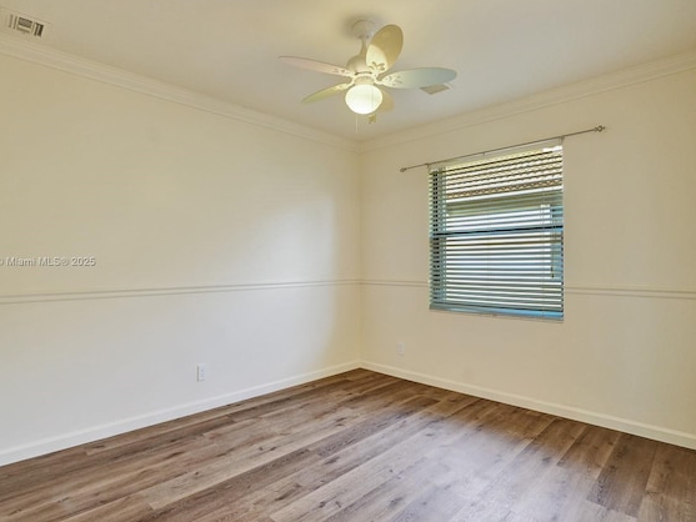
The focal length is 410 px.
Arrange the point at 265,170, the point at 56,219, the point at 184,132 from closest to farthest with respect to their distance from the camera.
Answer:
the point at 56,219
the point at 184,132
the point at 265,170

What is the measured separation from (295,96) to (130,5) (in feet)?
4.49

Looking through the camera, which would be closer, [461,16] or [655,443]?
[461,16]

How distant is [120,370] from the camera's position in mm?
2793

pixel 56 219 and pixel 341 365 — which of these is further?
pixel 341 365

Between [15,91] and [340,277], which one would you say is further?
[340,277]

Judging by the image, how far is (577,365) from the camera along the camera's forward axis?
311 cm

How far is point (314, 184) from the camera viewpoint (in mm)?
4122

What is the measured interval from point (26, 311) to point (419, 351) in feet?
10.5

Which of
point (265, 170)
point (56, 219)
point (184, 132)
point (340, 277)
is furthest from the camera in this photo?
point (340, 277)

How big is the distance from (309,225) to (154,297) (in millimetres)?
1651

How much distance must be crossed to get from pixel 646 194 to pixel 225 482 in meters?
3.22

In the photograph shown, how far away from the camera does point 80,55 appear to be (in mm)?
2543

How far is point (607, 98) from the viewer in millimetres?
2982

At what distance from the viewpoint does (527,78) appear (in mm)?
2963

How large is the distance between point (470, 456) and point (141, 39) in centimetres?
322

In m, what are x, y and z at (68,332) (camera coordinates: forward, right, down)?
(2.57, -1.82, 0.47)

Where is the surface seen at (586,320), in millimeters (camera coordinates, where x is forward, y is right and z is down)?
(3072, 1766, 441)

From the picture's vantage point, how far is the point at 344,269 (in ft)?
14.5

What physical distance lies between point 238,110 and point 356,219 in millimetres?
1732

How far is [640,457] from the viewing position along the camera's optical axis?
2.53 meters

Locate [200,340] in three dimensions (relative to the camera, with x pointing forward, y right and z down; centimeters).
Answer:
(323, -119, 64)

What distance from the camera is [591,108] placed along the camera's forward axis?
3054 millimetres
